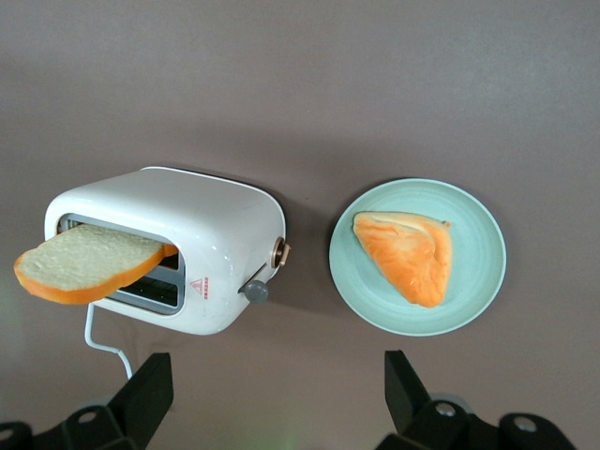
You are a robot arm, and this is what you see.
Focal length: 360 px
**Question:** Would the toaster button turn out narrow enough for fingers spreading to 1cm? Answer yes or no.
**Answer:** no

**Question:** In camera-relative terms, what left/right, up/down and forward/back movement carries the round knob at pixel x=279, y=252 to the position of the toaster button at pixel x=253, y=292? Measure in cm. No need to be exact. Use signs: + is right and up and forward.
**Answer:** -2, -3, -9

